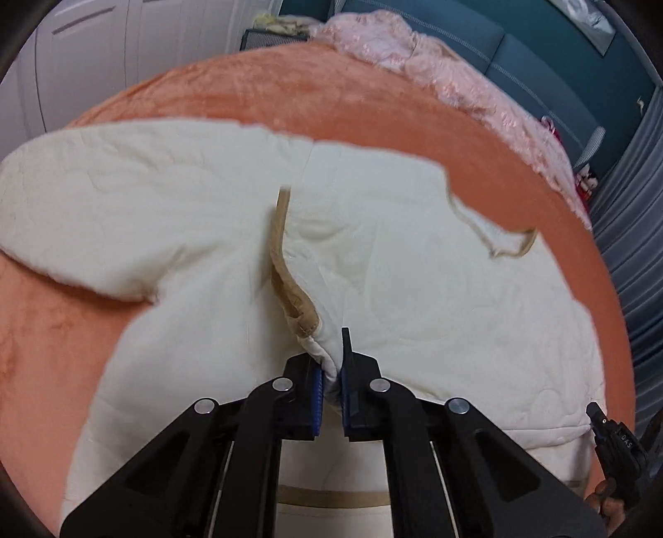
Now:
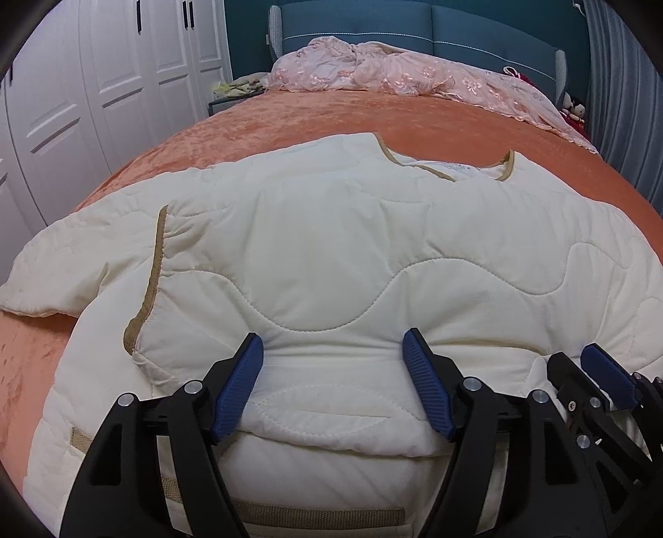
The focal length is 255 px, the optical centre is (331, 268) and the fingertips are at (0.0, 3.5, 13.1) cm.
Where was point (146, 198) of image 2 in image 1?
[215, 154]
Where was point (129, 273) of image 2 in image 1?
[217, 263]
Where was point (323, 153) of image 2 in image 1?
[406, 179]
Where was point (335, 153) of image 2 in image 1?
[414, 184]
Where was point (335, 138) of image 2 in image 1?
[413, 164]
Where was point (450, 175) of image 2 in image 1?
[489, 239]
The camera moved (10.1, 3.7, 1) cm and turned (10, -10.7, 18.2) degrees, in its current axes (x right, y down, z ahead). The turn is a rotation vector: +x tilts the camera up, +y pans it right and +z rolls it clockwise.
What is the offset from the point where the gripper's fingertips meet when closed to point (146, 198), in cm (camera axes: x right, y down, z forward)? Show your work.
Same point in image 1: (215, 154)
Lens distortion: too large to triangulate
Estimated depth ≈ 19.8 cm
Right of the camera ≈ -18.4 cm
Down from the camera ≈ -7.1 cm
Offset = (right, down, depth) − fingertips = (-18.4, -7.1, 19.8) − (0.0, 3.5, 13.1) = (-18.4, -10.6, 6.7) cm
Would the fingertips close on that exact spot? no
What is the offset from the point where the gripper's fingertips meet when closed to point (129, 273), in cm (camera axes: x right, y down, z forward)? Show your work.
Same point in image 1: (217, 263)
Lens distortion: too large to triangulate
Estimated depth ≈ 12.6 cm
Right of the camera ≈ -13.0 cm
Down from the camera ≈ 0.3 cm
Offset = (right, down, depth) − fingertips = (-13.0, 0.3, 12.6) − (0.0, 3.5, 13.1) = (-13.0, -3.2, -0.5) cm
Would the fingertips close on that exact spot? no
